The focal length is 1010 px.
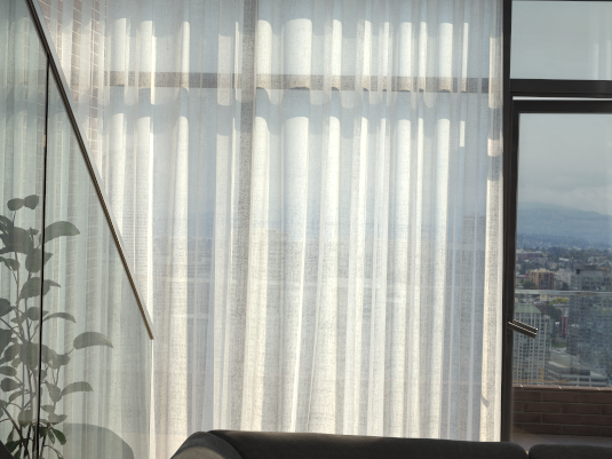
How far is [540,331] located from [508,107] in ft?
3.62

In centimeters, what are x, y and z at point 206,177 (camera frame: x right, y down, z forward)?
(-46, -24, 464)

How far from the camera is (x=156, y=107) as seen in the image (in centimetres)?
452

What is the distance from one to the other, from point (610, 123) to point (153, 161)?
7.07ft

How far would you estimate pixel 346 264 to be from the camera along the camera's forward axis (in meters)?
4.48

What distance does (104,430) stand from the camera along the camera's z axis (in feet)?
8.49

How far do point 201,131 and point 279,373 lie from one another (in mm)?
1151

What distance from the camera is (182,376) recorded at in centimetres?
470

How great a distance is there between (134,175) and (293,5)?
1.07 m

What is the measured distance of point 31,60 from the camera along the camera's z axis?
1.95m

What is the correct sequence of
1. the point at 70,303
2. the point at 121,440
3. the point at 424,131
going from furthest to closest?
the point at 424,131 → the point at 121,440 → the point at 70,303

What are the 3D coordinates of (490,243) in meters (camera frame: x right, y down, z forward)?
(0.81, 0.06, 4.45)

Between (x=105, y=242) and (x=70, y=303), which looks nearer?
(x=70, y=303)

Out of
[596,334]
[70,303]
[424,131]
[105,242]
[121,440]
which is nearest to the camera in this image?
[70,303]

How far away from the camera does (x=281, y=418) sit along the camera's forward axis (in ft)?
15.2

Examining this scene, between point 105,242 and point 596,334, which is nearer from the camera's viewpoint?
point 105,242

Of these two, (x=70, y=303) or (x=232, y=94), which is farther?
(x=232, y=94)

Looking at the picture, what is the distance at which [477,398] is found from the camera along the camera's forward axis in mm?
4603

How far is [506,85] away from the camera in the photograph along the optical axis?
15.3 ft

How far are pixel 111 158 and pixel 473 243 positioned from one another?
1691 mm

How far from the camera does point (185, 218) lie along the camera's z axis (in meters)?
4.65

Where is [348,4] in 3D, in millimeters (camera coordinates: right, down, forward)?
(186, -994, 4448)

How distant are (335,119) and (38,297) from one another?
2.74 meters
